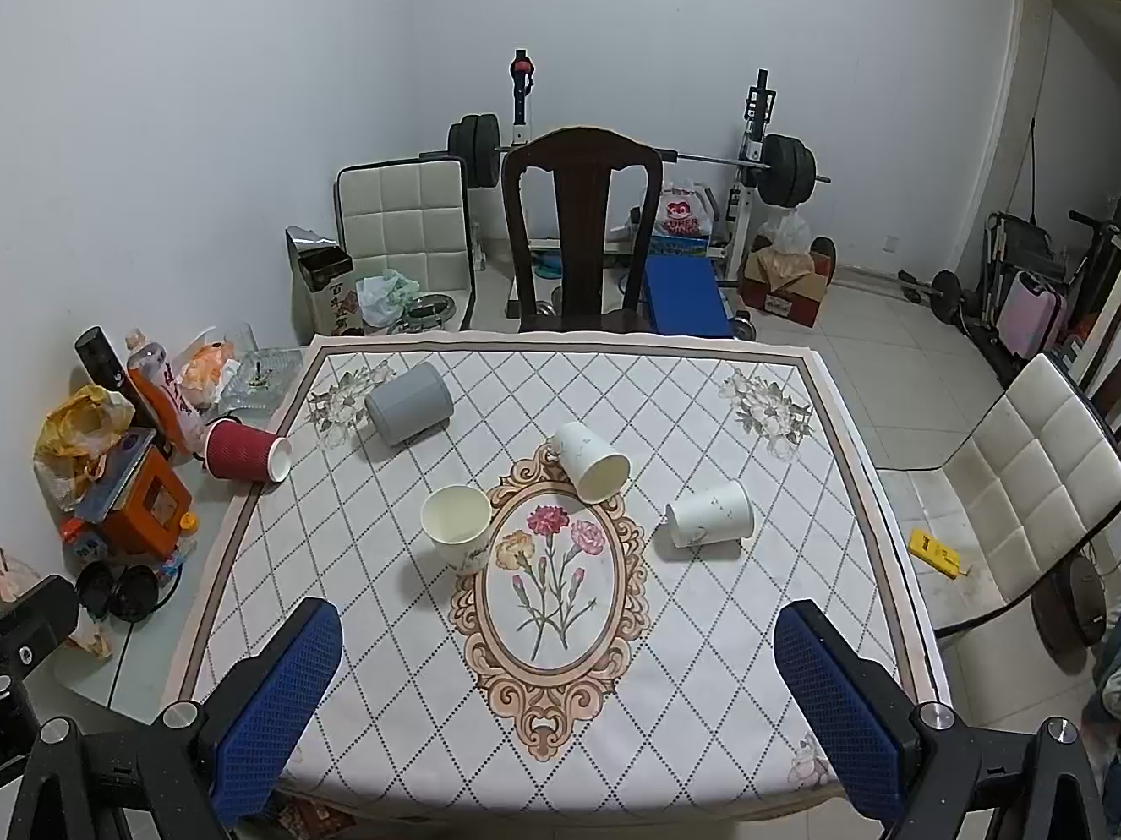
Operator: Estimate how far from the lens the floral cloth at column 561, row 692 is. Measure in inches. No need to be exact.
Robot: About 19 in.
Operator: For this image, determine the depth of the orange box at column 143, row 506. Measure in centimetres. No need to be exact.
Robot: 53 cm from the camera.
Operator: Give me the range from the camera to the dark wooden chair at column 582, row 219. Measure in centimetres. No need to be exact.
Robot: I'd estimate 132 cm.
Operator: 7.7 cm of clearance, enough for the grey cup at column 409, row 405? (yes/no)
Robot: no
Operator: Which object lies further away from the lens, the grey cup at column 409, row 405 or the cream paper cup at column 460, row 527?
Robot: The grey cup, it's more distant.
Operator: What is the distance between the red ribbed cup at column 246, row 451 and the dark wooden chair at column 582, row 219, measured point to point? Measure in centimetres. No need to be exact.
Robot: It's about 106 cm.
